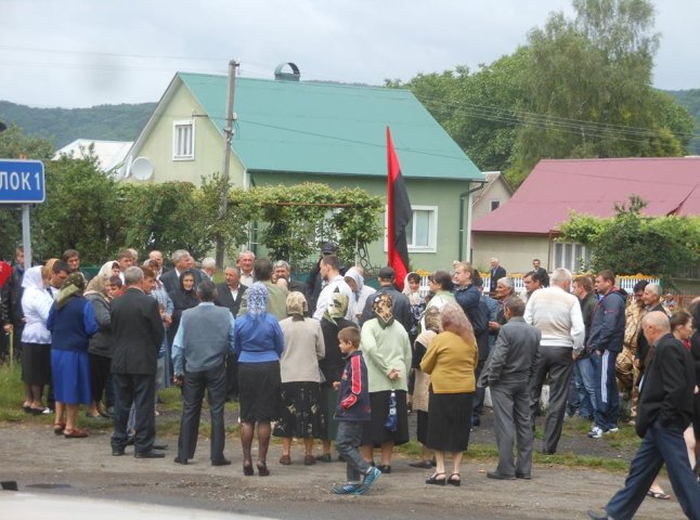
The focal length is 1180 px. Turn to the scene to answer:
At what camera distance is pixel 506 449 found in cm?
1155

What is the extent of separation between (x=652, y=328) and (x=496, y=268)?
1724cm

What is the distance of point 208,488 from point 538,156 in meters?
66.5

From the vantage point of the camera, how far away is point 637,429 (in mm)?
9352

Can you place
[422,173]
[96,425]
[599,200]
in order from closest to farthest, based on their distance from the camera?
[96,425], [422,173], [599,200]

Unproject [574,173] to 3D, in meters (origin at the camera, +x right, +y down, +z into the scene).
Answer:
(10.39, -3.98, 54.59)

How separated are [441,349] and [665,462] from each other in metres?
2.57

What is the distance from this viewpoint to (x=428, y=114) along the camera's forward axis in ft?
157

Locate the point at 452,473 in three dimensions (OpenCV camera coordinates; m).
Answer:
(0.97, 2.02, 11.18)

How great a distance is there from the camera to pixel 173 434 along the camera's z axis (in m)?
13.8

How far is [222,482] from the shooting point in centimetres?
1098

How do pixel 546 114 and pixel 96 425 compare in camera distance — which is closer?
pixel 96 425

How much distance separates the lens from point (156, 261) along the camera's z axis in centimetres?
1465

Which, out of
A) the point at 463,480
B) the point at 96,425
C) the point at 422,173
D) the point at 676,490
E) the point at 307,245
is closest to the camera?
the point at 676,490

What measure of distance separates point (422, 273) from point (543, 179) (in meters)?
17.7

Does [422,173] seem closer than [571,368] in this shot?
No

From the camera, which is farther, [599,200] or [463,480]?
[599,200]

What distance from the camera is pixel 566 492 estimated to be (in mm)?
11000

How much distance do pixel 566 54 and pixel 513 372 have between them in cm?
6142

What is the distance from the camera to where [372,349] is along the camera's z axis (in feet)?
38.0

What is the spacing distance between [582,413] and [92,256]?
12863 millimetres

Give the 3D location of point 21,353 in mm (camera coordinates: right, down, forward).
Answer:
(-4500, 1282, 16172)

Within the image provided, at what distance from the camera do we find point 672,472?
9.21 metres
